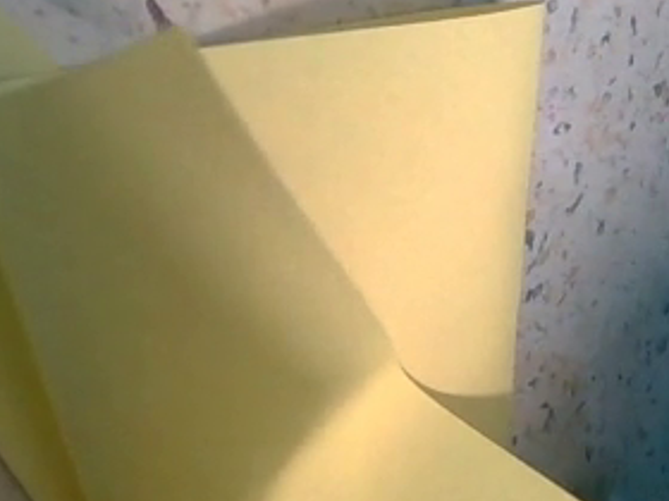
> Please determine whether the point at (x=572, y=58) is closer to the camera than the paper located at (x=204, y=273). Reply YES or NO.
NO
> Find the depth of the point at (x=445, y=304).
About 107 mm from the camera.
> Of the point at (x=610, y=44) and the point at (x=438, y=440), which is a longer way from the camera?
The point at (x=610, y=44) is more distant.
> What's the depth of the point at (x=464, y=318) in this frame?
111 mm.
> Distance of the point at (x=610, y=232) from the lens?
That's 140 mm.
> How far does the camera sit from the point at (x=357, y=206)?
Depth: 92 mm.
